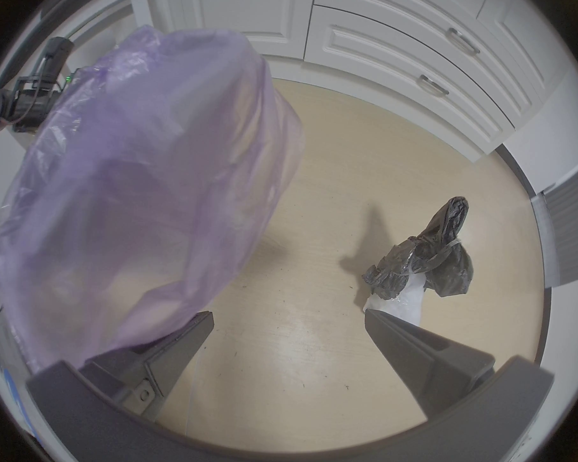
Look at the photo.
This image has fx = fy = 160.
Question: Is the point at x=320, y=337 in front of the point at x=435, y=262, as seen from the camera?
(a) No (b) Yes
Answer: (a)

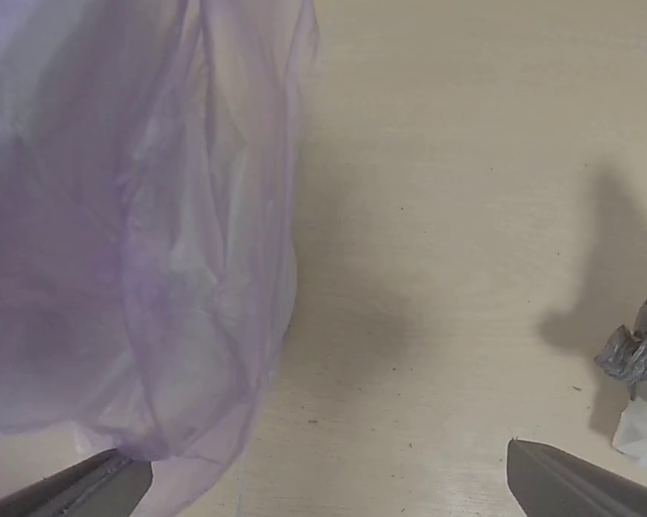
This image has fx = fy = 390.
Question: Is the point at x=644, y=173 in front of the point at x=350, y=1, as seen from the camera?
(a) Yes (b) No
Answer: (a)

